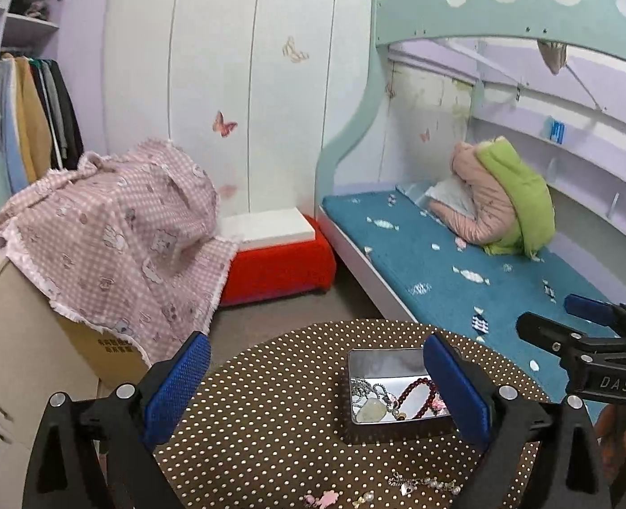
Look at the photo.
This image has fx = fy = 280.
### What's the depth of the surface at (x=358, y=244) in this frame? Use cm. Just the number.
119.2

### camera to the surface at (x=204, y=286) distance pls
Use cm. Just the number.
108.8

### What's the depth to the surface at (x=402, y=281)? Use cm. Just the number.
96.1

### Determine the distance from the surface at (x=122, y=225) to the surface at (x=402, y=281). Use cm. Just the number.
91.4

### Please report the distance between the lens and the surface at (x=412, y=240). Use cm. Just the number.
120.9

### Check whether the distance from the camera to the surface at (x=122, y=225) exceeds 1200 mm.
Nope.

